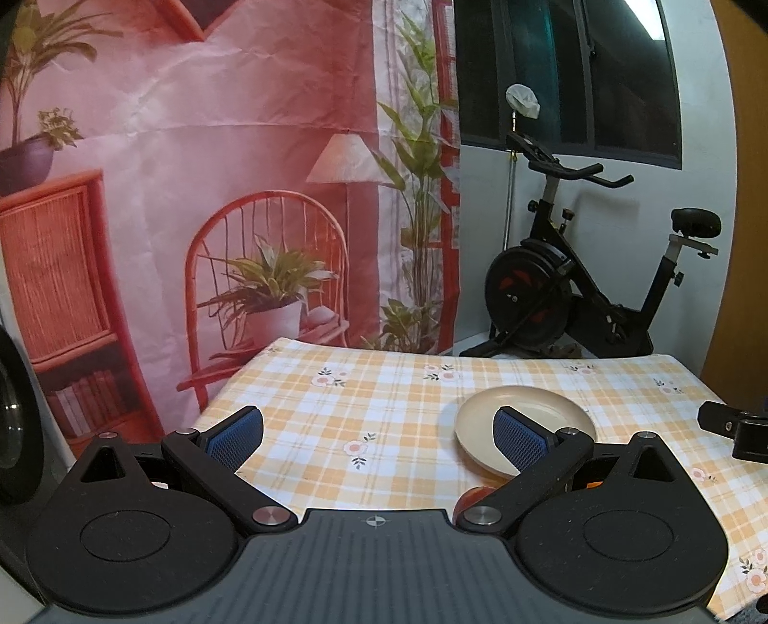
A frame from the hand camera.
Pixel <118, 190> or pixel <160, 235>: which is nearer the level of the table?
pixel <160, 235>

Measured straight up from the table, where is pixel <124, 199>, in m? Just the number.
0.34

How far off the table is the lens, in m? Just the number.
0.32

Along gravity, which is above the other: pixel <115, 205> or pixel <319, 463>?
pixel <115, 205>

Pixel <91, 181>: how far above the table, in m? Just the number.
0.38

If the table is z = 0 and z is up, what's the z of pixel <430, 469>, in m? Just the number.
0.00

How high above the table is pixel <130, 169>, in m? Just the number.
0.39

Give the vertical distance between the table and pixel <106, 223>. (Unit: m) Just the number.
0.30

